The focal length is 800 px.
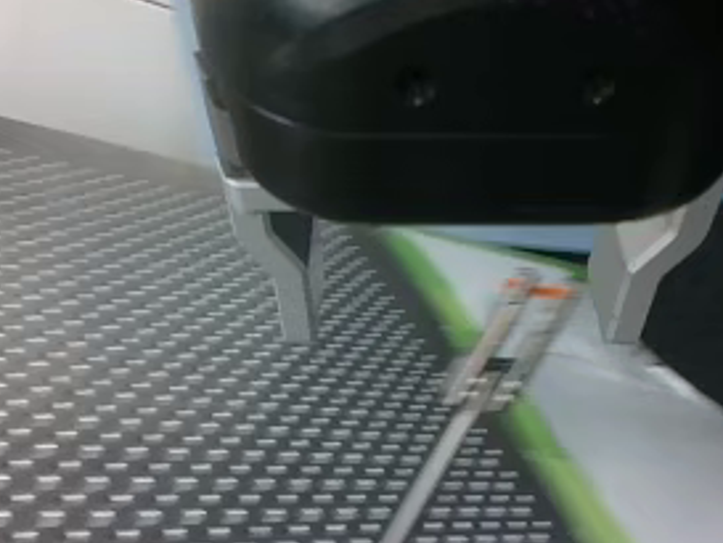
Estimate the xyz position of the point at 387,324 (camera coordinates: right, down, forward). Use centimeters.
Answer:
(2.0, 4.0, 60.6)

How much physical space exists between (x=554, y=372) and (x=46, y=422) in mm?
426

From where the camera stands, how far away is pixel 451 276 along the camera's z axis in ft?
2.453

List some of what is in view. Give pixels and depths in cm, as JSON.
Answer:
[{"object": "post", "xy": [485, 369], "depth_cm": 31.5}]

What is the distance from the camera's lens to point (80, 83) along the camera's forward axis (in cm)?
109.8

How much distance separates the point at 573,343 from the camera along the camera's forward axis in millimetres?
766

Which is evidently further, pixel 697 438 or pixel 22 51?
pixel 22 51

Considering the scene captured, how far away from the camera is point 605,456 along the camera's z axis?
1.892 ft

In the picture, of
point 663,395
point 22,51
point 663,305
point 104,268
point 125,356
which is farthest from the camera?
point 22,51

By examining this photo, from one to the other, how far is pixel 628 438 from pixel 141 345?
386 millimetres

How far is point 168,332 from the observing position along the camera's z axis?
48.1 centimetres

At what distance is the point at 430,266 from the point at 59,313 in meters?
0.374

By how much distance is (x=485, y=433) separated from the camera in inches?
20.67

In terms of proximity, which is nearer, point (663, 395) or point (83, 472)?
point (83, 472)

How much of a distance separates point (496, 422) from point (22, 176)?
14.63 inches

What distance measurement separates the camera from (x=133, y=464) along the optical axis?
0.375 metres

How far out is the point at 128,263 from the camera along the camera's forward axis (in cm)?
53.1

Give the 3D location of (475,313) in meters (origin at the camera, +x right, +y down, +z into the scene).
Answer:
(0.099, 0.037, 0.695)
